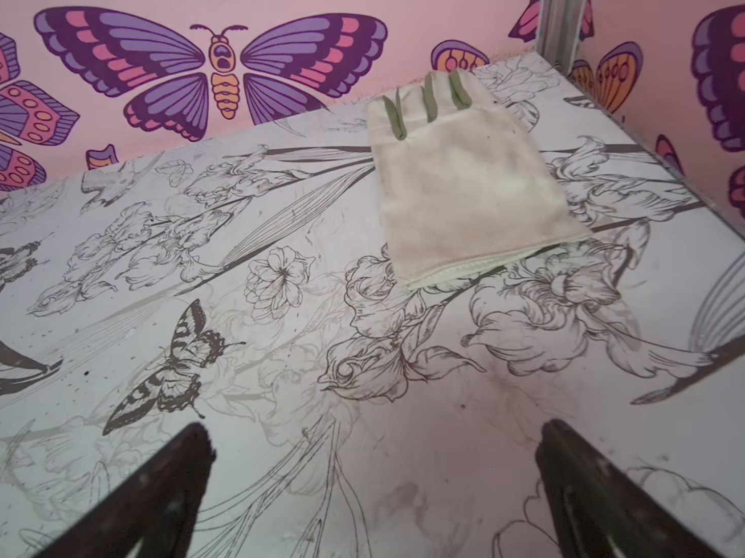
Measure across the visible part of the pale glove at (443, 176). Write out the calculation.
True size ≈ 13.1 cm
Edges: (379, 198), (536, 146)
Apparent size = √((536 - 379)² + (198 - 146)²) = 165 px
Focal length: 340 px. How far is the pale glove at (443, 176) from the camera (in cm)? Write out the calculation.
Distance from the camera = focal length · true size / apparent size = 340 · 13.1 / 165 = 27.0 cm
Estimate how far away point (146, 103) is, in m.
0.44
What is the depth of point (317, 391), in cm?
20.0
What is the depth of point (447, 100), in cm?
34.9
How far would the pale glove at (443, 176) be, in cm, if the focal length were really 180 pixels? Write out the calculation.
Distance from the camera = focal length · true size / apparent size = 180 · 13.1 / 165 = 14.3 cm
